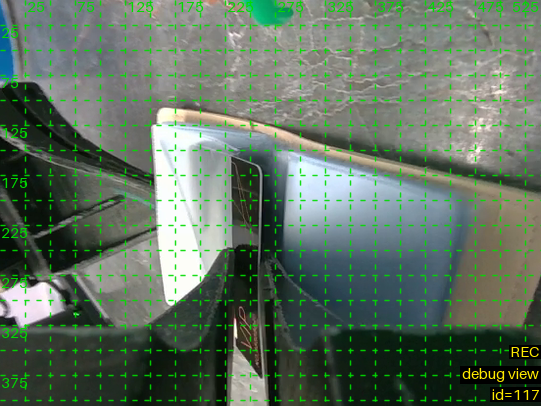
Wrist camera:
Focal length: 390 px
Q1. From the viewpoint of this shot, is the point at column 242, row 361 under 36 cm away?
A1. Yes

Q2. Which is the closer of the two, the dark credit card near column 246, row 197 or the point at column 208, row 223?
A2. The dark credit card near column 246, row 197

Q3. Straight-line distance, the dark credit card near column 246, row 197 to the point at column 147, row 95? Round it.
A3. 11 cm

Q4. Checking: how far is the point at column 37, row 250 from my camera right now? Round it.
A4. 18 cm

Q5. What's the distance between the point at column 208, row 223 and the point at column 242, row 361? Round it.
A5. 9 cm

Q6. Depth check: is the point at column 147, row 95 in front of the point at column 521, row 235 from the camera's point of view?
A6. No

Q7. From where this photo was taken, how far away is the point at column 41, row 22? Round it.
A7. 31 cm

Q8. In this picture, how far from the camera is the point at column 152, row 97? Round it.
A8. 21 cm

